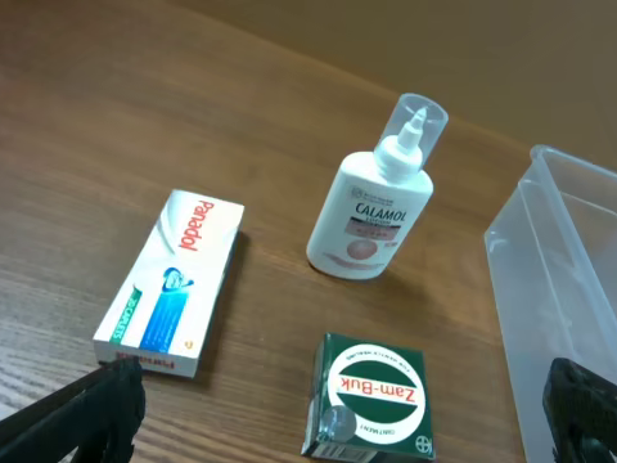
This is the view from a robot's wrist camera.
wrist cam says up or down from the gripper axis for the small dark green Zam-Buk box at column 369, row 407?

Down

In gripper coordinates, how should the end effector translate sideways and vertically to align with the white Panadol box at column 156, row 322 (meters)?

0.098 meters to the left; 0.065 meters down

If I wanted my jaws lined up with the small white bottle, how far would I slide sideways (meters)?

0.021 meters to the right

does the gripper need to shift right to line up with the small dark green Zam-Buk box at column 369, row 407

Yes

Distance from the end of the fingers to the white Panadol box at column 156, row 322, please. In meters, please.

0.156 meters

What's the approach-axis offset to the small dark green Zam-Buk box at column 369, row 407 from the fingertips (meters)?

0.086 meters

